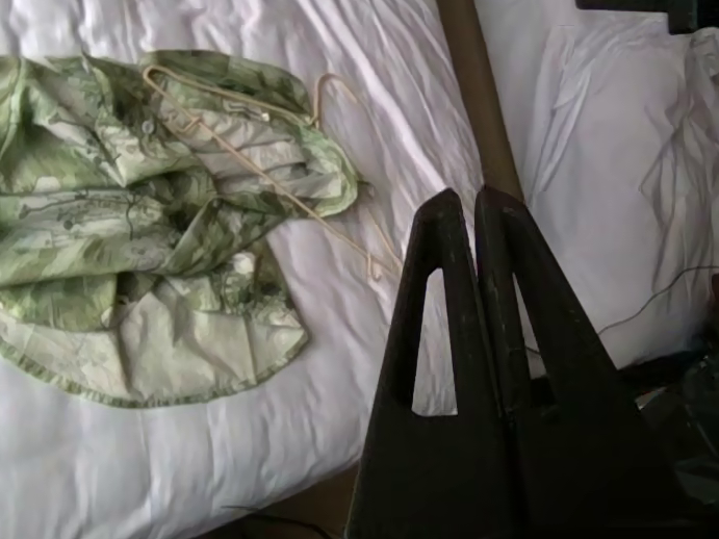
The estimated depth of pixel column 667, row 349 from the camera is 61.0 inches.
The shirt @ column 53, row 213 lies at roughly 21.9 inches from the camera.
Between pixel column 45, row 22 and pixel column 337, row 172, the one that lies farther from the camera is pixel column 337, row 172.
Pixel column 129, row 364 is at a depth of 24.3 inches.
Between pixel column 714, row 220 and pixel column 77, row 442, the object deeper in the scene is pixel column 714, row 220.
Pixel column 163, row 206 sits 24.4 inches from the camera.
